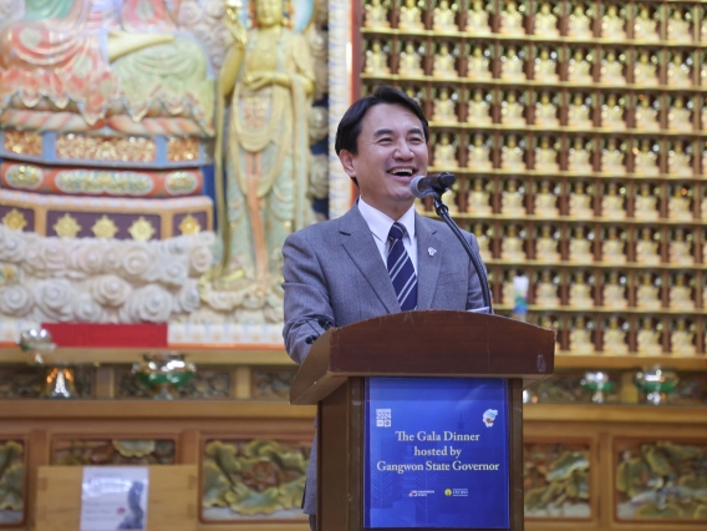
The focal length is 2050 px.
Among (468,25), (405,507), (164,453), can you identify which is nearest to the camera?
(405,507)

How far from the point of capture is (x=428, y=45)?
10254mm

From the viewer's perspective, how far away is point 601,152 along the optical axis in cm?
1047

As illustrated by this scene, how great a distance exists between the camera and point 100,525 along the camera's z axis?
26.1ft

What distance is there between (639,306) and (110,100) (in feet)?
9.41

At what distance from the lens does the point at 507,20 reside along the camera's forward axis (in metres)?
10.5

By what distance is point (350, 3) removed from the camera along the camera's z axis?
10.1m

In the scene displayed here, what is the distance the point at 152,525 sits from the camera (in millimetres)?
8077

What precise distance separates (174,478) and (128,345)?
1.31m

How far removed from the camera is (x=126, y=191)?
976cm

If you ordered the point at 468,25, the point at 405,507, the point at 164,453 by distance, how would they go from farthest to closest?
1. the point at 468,25
2. the point at 164,453
3. the point at 405,507

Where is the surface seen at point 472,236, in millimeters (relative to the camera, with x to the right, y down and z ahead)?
(250, -62, 4306)

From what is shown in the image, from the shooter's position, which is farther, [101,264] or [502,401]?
[101,264]

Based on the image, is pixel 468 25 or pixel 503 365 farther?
pixel 468 25

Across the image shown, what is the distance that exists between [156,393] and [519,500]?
610 centimetres

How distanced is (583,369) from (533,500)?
120cm

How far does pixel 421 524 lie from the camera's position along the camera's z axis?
3.02 m

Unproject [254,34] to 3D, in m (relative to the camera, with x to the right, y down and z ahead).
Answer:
(-0.48, -1.12, 9.93)

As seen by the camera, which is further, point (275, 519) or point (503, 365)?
point (275, 519)

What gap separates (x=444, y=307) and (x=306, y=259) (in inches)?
11.1

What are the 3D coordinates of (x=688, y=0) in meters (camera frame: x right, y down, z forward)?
(1.74, -1.37, 10.61)

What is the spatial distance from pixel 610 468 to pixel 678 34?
2.65 metres

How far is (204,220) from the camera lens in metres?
9.85
